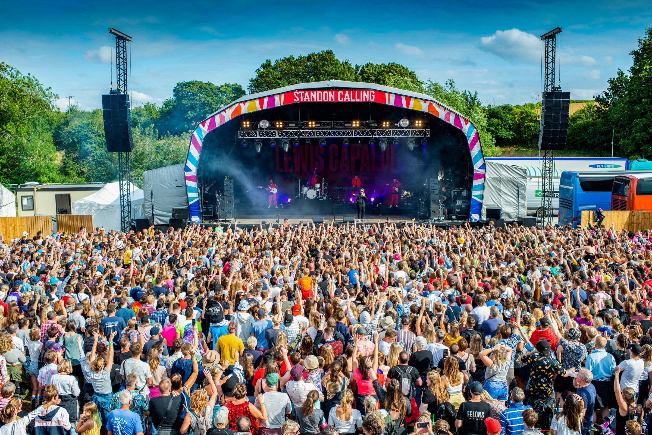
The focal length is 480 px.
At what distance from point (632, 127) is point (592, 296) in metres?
31.8

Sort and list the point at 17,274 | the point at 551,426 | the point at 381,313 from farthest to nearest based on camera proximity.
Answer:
the point at 17,274 → the point at 381,313 → the point at 551,426

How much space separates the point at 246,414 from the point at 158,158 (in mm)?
35881

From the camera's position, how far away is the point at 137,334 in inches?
194

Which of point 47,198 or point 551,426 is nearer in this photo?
point 551,426

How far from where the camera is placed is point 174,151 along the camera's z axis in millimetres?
37438

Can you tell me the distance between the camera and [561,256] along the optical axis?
8875 mm

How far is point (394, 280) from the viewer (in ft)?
22.3

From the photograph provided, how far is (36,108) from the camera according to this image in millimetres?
35125

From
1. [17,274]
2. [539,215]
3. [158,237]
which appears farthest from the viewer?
[539,215]

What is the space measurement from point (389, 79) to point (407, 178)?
2483 cm

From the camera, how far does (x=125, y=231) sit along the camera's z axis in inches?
663

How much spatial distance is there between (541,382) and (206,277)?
5042 millimetres

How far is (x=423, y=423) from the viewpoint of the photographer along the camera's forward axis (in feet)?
11.7

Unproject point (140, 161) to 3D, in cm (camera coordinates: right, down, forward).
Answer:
(-1419, -429, 3684)

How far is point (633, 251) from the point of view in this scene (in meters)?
9.03

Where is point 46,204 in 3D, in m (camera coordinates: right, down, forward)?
(-13.68, -0.62, 23.55)

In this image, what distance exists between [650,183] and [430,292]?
15.7 meters

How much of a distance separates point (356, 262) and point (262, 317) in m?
3.55

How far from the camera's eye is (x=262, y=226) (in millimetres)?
15383

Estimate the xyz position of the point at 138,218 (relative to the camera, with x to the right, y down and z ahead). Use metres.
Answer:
(-7.03, 0.05, 18.08)

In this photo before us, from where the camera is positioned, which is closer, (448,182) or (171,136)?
(448,182)

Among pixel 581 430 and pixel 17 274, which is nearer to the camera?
pixel 581 430
